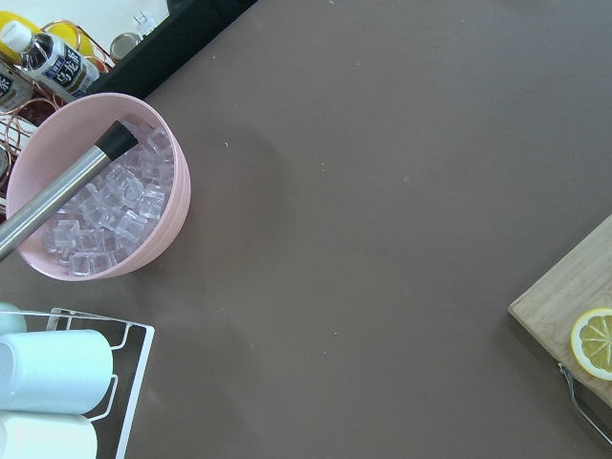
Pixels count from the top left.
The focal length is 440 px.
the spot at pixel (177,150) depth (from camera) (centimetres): 44.3
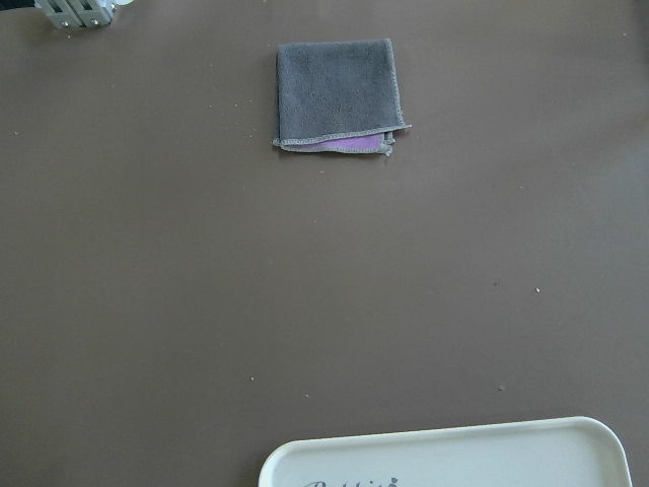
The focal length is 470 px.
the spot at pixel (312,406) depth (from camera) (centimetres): 41.9
